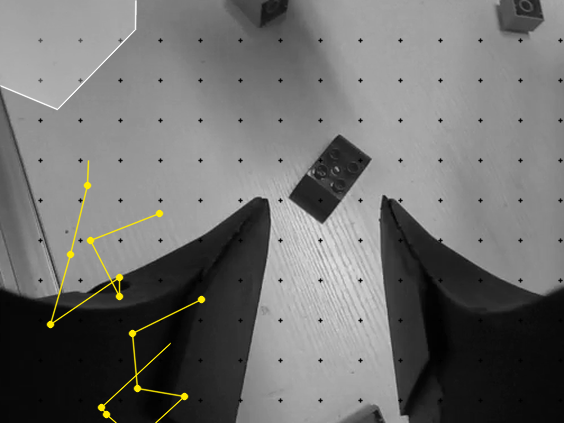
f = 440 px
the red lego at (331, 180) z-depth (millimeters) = 310
